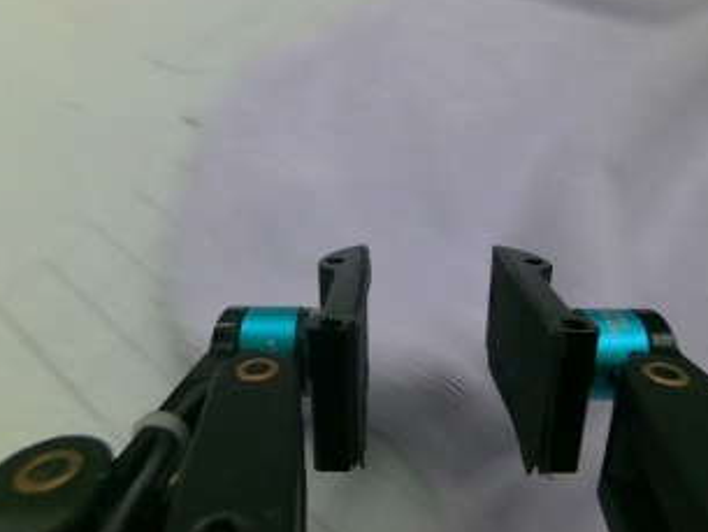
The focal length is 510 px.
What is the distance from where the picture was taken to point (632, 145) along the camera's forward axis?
0.198m

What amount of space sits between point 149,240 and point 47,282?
0.114 feet

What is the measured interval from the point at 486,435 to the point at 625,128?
144 mm

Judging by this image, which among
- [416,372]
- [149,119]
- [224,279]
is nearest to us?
[416,372]

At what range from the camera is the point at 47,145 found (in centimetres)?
21.1

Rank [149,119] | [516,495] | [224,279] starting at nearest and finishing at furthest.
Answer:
1. [516,495]
2. [224,279]
3. [149,119]

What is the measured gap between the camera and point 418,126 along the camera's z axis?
0.683ft

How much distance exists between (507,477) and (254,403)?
94 millimetres

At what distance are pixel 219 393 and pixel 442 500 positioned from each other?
0.087m

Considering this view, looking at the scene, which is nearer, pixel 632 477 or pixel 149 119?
pixel 632 477

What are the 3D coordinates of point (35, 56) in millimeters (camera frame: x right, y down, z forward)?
(-150, -99, 245)

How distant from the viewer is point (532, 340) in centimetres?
8.2

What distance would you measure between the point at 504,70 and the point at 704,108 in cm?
8.7

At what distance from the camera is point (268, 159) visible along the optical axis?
20.1cm

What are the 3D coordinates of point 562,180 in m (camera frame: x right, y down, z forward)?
(0.080, -0.033, 0.189)

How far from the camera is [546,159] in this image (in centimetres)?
19.5

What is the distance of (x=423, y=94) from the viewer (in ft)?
0.719

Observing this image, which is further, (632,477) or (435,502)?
(435,502)

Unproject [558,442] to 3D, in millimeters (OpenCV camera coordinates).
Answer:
(32, 28, 77)

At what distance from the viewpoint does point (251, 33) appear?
0.819ft

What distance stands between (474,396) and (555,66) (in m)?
0.165

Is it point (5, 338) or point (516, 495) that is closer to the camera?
point (516, 495)

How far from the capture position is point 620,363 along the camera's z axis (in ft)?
0.253
